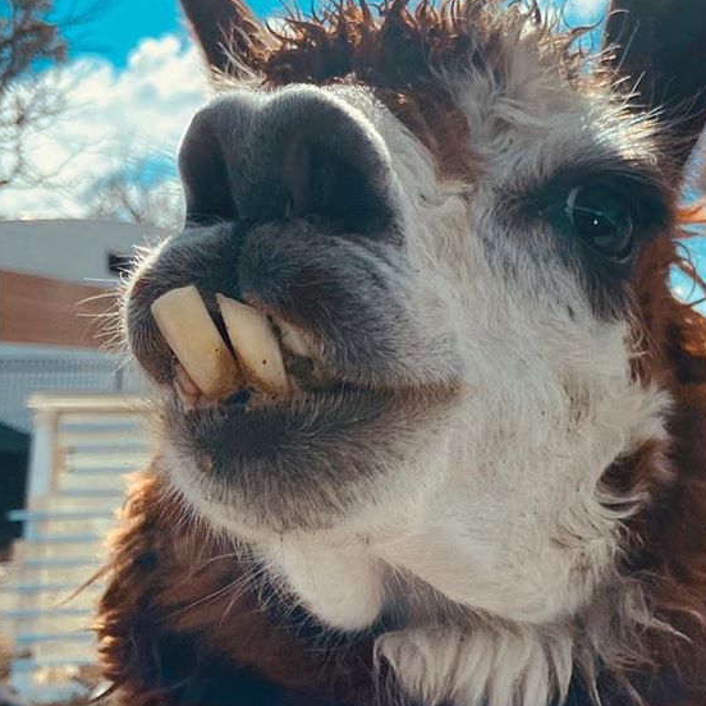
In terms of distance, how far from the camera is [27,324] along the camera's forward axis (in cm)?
1261

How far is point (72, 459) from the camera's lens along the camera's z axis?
5629 mm

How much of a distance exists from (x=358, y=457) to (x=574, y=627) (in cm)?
49

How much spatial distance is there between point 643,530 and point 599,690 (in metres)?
0.25

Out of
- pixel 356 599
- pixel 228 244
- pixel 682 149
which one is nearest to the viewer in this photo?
pixel 228 244

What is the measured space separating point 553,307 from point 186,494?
600 millimetres

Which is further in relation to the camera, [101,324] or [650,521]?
[101,324]

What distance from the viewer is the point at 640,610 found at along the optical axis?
1.56 meters

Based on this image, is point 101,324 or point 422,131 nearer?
point 422,131

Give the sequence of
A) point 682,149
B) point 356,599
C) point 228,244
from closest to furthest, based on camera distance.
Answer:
point 228,244
point 356,599
point 682,149

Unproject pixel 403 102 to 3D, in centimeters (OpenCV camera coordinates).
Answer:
(7, -36, 149)

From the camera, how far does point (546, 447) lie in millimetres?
1523

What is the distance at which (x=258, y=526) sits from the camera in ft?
4.58

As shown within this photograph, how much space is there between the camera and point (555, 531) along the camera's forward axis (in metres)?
1.52

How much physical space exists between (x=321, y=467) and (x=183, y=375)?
0.23m

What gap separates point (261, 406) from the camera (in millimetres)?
1357

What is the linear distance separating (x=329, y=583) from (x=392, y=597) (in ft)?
0.38

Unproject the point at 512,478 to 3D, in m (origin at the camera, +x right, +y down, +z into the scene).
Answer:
(0.23, 0.18, 1.50)

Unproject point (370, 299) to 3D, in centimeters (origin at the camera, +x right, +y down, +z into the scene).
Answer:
(2, -7, 130)

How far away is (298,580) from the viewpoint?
5.13 feet

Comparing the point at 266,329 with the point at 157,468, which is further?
the point at 157,468

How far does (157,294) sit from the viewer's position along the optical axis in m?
1.38

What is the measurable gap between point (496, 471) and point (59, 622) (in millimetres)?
4560
